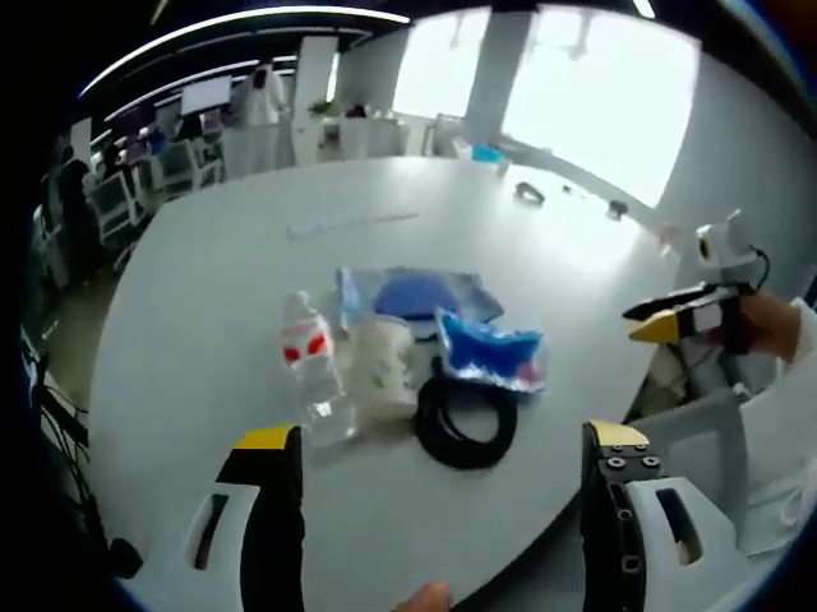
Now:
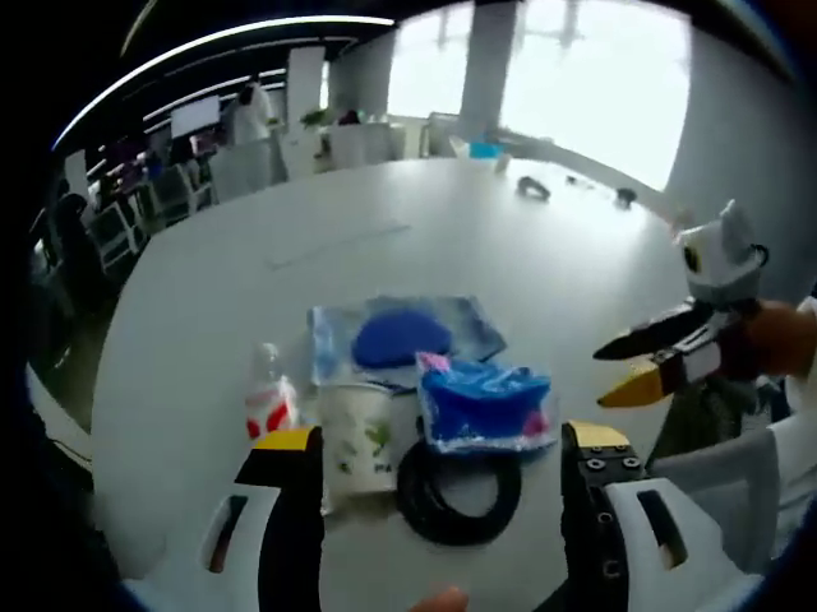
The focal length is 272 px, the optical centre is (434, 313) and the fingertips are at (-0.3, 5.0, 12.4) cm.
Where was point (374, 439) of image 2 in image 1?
[403, 361]
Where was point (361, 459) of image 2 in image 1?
[393, 375]
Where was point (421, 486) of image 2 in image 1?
[435, 414]
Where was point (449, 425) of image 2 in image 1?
[462, 360]
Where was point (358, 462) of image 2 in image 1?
[390, 377]
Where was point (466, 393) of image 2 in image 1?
[477, 337]
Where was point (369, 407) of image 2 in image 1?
[400, 333]
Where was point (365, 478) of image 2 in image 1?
[396, 392]
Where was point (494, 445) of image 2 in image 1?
[496, 382]
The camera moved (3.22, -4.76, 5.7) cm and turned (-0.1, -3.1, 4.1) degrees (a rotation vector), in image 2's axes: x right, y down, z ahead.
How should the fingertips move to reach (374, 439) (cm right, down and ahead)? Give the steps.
Match in image 1: (403, 361)
Lens distortion: too large to triangulate
Depth by eye ≈ 17.7 cm
Right of the camera ≈ -4.3 cm
Down from the camera ≈ 9.0 cm
Offset = (right, down, depth) - fingertips = (-4.3, 9.0, 17.7) - (-0.3, 5.0, 12.4) = (-4.0, 4.0, 5.3) cm
Would closing now pinch that exact spot? no
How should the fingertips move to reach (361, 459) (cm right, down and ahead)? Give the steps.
Match in image 1: (393, 375)
Lens distortion: too large to triangulate
Depth by eye ≈ 16.3 cm
Right of the camera ≈ -5.0 cm
Down from the camera ≈ 10.1 cm
Offset = (right, down, depth) - fingertips = (-5.0, 10.1, 16.3) - (-0.3, 5.0, 12.4) = (-4.7, 5.1, 3.9) cm
Would closing now pinch that exact spot? no
